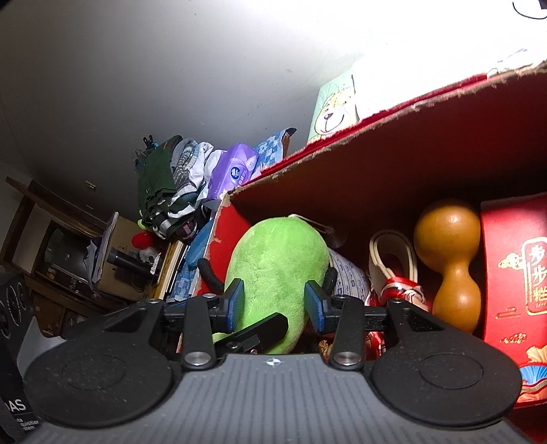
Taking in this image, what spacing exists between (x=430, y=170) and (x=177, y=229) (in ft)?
2.144

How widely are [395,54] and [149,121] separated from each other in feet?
2.479

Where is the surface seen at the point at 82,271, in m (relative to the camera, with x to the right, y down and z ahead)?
(-2.814, 0.718, 2.909)

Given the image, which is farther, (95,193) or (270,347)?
(95,193)

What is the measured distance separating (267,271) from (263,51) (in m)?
0.510

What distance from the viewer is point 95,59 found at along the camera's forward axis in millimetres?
512

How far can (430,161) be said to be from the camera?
0.139 m

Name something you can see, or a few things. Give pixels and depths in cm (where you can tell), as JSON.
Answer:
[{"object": "open cardboard box", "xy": [376, 126], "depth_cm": 13.4}, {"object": "red gift box", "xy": [513, 273]}, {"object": "green plush toy", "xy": [274, 259], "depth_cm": 16.7}, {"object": "wooden gourd", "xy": [448, 259], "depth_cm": 14.2}]

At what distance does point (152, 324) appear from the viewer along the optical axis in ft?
0.224

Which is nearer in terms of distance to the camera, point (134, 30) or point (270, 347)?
point (270, 347)

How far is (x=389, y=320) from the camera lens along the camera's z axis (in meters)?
0.077

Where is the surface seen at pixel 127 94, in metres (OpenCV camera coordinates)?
(-0.469, -0.407, 0.641)

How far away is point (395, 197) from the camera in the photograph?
17.8 centimetres

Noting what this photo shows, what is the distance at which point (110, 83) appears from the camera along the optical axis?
600 millimetres

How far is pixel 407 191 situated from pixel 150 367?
18.3cm

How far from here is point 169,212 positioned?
618 mm

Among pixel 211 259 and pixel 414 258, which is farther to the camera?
pixel 211 259

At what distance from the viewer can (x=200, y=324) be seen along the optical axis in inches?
2.90
